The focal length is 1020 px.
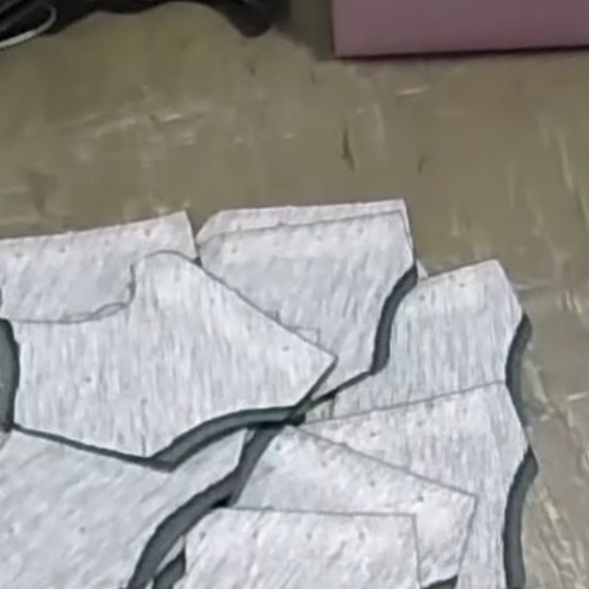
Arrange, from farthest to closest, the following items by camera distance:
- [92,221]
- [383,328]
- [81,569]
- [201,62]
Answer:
[201,62], [92,221], [383,328], [81,569]

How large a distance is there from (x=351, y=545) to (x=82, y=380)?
0.440 ft

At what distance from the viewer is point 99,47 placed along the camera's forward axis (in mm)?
596

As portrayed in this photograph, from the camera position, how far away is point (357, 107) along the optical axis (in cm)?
56.4

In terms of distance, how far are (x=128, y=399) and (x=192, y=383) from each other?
0.03m

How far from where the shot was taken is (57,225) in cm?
52.6

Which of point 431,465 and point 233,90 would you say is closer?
point 431,465

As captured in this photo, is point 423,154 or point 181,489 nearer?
point 181,489

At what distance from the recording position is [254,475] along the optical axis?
434 mm

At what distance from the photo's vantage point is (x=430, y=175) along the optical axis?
53.7 cm

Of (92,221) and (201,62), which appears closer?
(92,221)

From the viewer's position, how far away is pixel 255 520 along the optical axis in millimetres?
424

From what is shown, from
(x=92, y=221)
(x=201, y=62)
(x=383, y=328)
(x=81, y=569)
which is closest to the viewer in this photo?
(x=81, y=569)

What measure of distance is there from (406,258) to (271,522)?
14.8cm

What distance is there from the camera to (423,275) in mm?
497

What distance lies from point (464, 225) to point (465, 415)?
0.366ft

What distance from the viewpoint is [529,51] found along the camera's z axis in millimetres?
589

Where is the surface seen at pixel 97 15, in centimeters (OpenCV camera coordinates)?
(-12.0, -17.0, 61.4)

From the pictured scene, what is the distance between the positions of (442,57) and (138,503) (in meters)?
0.32

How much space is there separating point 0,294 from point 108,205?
75 millimetres

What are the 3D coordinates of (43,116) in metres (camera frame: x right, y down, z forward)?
(-0.139, -0.099, 0.563)

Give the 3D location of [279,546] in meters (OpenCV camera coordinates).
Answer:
(-0.006, 0.101, 0.419)

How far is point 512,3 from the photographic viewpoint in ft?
1.88
